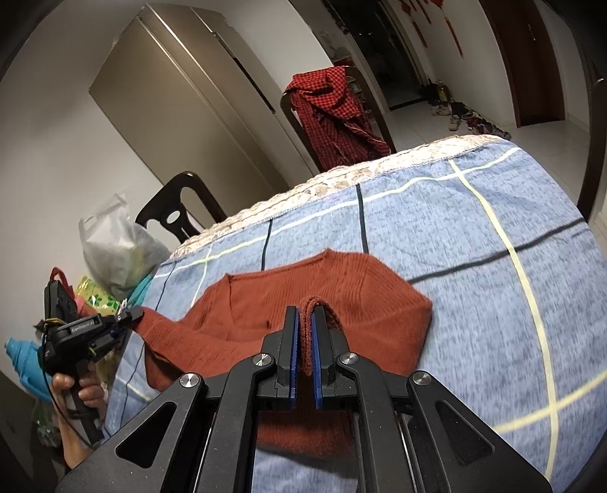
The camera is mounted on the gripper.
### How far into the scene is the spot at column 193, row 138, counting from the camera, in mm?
900 millimeters or so.

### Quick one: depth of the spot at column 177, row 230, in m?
I'd estimate 0.812 meters.

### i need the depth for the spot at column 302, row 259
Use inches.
Around 12.6 inches.

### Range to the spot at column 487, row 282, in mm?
Depth: 165 millimeters.

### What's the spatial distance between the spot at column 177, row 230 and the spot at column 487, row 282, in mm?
The distance is about 926 millimeters.

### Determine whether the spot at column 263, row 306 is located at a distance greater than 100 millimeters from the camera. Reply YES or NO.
YES

